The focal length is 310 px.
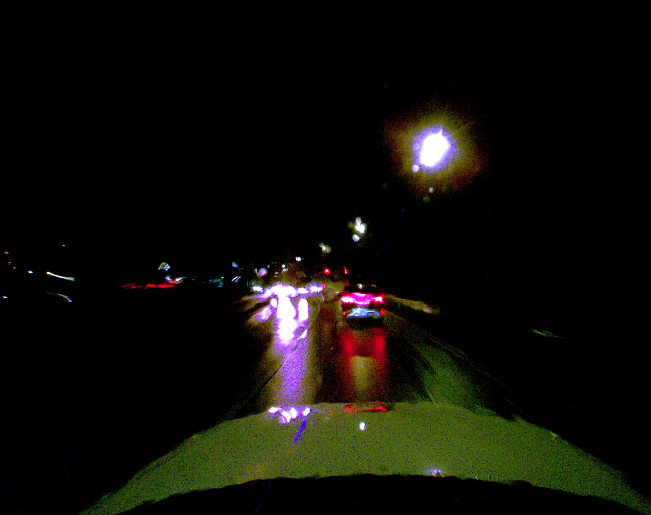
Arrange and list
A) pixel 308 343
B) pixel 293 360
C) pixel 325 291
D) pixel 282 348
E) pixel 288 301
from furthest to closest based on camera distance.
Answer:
pixel 288 301 > pixel 325 291 > pixel 308 343 > pixel 282 348 > pixel 293 360

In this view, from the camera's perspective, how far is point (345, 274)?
30.8 m

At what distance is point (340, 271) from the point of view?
1208 inches

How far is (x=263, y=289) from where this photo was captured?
3348 cm

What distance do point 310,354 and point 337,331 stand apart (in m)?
3.02

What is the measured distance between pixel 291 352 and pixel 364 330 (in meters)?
4.23

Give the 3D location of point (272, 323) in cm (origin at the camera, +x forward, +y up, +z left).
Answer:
(1297, -266, 213)

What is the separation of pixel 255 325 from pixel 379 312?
17.4ft

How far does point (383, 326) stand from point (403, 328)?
3.27 ft

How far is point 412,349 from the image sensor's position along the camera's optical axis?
274 inches

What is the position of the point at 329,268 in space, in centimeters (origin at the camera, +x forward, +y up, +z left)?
(3070, -111, -42)

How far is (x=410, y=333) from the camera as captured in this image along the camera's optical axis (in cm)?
931

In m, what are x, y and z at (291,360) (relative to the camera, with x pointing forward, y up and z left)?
(6.61, -2.15, 0.72)

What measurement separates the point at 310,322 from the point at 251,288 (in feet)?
142

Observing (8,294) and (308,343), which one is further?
(8,294)

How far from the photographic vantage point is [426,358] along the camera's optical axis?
20.3 feet

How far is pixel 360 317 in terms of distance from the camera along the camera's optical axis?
11330 mm

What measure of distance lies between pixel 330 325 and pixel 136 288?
21186mm

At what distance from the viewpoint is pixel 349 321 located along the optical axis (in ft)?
37.3

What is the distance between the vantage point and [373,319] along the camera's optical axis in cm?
1124

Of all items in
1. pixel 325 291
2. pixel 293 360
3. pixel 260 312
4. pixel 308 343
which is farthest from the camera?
pixel 325 291

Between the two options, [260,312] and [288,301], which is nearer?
[260,312]

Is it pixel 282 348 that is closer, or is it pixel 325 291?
pixel 282 348
